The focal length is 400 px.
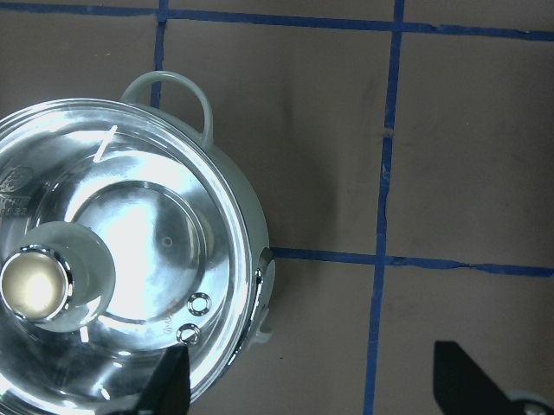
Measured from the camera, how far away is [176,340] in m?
0.362

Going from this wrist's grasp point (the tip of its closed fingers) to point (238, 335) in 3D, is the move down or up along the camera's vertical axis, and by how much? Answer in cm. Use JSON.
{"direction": "down", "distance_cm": 3.5}

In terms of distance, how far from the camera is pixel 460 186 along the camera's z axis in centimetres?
40.5

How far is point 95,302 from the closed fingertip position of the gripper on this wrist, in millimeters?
156

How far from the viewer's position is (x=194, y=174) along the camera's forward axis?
29.2 cm

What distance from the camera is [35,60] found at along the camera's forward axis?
42.1 centimetres

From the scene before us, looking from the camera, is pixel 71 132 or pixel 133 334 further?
pixel 133 334

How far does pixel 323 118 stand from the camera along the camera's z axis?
410 millimetres

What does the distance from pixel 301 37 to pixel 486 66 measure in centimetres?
18.8

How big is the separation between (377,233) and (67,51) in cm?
37.5

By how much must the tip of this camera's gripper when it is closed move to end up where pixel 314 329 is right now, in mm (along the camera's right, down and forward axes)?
(23, 69, 253)

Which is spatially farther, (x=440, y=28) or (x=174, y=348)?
(x=440, y=28)

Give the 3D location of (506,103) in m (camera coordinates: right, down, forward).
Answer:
(0.226, -0.102, 0.402)

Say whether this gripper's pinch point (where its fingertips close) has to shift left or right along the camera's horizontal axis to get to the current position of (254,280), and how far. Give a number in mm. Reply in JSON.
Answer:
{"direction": "left", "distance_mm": 32}

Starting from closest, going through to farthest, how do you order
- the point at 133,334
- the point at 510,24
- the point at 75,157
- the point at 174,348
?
the point at 174,348
the point at 75,157
the point at 133,334
the point at 510,24

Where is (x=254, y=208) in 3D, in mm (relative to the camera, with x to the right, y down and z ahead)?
(-23, 3, 345)

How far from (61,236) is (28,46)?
28.8cm

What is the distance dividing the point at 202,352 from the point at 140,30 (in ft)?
1.072

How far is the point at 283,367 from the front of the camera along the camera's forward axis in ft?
1.358

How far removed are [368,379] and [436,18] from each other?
37.4 centimetres

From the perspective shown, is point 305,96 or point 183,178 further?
point 305,96

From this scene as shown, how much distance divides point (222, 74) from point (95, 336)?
0.927 feet

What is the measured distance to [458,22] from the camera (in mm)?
403

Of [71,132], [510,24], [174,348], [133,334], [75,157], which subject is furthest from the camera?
[510,24]

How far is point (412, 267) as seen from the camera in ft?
1.337

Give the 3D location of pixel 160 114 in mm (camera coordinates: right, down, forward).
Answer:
(-89, -66, 294)

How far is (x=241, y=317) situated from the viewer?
29.1 centimetres
